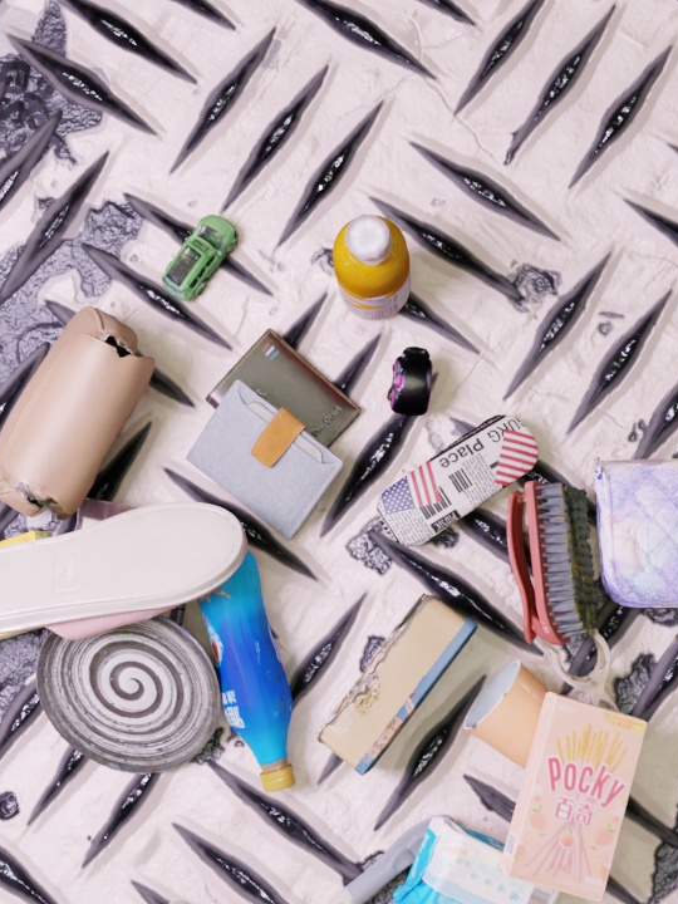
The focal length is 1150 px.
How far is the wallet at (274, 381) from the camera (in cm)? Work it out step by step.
Opposite edges: (236, 361), (331, 446)
Physical size ≈ 12.2 cm
Size in the image = √((331 − 236)² + (446 − 361)²) = 127 px
Depth = focal length × physical size / size in the image = 1150 × 12.2 / 127 = 110.5 cm
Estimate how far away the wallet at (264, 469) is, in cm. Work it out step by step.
Opposite edges: (208, 420), (317, 503)
Physical size ≈ 12.9 cm
Size in the image = √((317 − 208)² + (503 − 420)²) = 137 px
Depth = focal length × physical size / size in the image = 1150 × 12.9 / 137 = 108.3 cm
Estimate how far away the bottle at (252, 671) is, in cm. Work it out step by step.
Opposite edges: (229, 576), (282, 790)
Physical size ≈ 20.3 cm
Size in the image = √((282 − 229)² + (790 − 576)²) = 220 px
Depth = focal length × physical size / size in the image = 1150 × 20.3 / 220 = 106.1 cm
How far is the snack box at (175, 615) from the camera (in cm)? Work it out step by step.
Opposite edges: (80, 506), (186, 612)
Physical size ≈ 14.2 cm
Size in the image = √((186 − 80)² + (612 − 506)²) = 150 px
Depth = focal length × physical size / size in the image = 1150 × 14.2 / 150 = 108.9 cm
